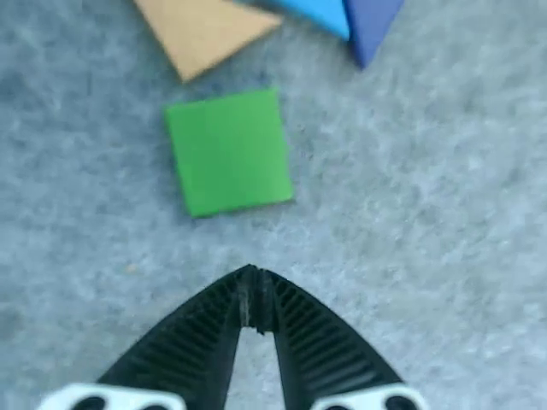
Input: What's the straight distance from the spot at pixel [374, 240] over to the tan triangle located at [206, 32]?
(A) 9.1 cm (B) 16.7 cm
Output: (A) 9.1 cm
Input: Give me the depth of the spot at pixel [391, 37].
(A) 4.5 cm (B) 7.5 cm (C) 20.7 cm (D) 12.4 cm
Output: (D) 12.4 cm
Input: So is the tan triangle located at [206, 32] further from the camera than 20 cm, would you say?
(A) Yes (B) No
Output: (B) No
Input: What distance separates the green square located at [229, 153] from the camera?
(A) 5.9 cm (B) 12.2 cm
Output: (B) 12.2 cm
